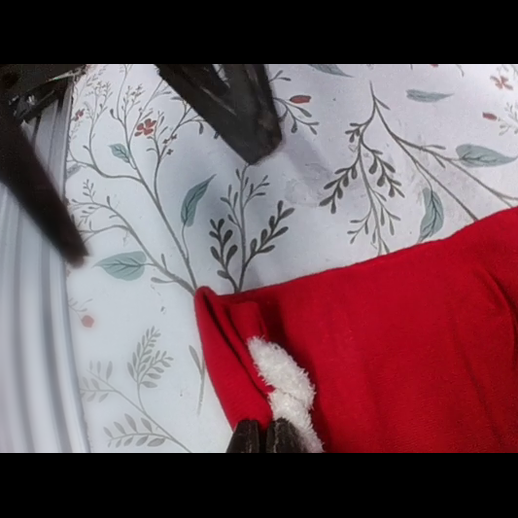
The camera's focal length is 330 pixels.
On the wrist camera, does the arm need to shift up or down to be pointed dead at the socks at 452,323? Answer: Up
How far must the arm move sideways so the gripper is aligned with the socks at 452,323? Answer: Right: 6.3 cm
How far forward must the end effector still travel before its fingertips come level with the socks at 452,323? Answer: 1.6 cm
